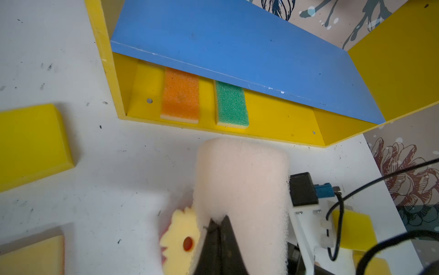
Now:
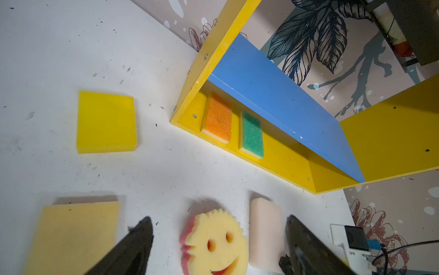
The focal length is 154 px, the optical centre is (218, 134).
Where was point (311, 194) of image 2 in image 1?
[319, 148]
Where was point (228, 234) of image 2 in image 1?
hidden
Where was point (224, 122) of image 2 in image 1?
[189, 97]
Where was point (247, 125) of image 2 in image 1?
[223, 92]
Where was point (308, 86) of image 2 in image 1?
[300, 15]
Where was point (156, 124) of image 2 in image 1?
[100, 126]
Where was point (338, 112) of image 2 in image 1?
[348, 37]
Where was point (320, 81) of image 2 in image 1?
[316, 1]
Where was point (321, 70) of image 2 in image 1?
out of view
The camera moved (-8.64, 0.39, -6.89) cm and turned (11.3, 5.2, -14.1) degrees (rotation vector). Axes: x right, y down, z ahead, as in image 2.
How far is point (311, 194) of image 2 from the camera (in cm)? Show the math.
Match in image 1: (319, 148)
Lens distortion: small
Corrected for the turn = (319, 148) rotated by (-11.3, -5.2, 14.1) degrees = (295, 201)
Disparity in x = 295 - 311 = -16 px
Pixels from centre = 295 - 218 = 77 px
Depth = (focal length * move right - pixels from centre * move ahead) / disparity = (154 * (-8.64) - 77 * (-6.89)) / (-16) = (-1330.56 - (-530.53)) / (-16) = -800.03 / (-16) = 50.0 cm
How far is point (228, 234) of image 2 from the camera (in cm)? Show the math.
Match in image 1: hidden, so can't triangulate
Depth: about 25.3 cm
